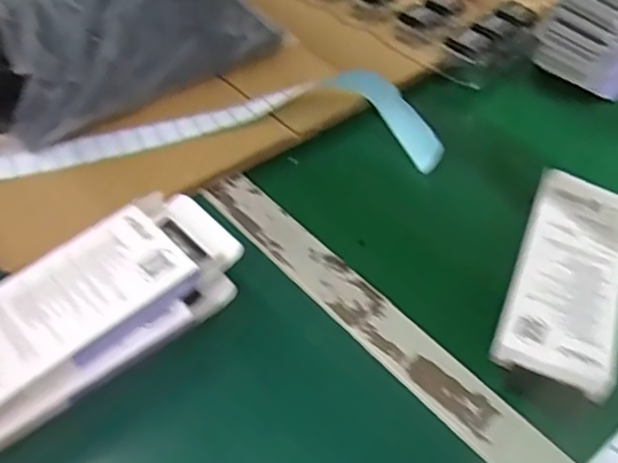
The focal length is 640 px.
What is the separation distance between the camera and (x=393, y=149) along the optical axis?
60.5 cm

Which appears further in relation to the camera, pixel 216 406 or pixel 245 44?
pixel 245 44

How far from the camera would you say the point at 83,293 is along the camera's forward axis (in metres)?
0.364

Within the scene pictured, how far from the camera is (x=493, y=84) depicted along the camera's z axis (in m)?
0.658

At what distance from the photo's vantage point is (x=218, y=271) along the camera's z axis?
0.405 meters

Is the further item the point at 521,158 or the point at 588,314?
the point at 521,158

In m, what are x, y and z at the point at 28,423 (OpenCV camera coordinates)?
(-0.155, 0.106, 0.353)

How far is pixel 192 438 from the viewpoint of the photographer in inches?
17.46

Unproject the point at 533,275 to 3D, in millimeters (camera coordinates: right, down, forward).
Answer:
(157, 31, 445)

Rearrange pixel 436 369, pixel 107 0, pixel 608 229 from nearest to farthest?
pixel 436 369, pixel 608 229, pixel 107 0

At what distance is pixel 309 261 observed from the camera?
47.9 cm

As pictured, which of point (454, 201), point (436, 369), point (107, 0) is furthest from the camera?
point (454, 201)

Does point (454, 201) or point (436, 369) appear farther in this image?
point (454, 201)

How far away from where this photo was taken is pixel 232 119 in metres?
0.569

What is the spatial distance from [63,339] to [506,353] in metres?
0.272

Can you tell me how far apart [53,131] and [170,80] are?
0.114m

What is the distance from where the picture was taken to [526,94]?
0.662m

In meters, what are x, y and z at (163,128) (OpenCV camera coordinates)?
(-0.127, -0.090, 0.558)

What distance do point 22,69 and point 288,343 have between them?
27.0 cm

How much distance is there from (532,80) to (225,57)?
319 millimetres

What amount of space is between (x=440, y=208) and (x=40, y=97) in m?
0.359

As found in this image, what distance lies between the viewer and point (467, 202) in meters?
0.610

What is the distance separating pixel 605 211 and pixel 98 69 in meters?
0.419
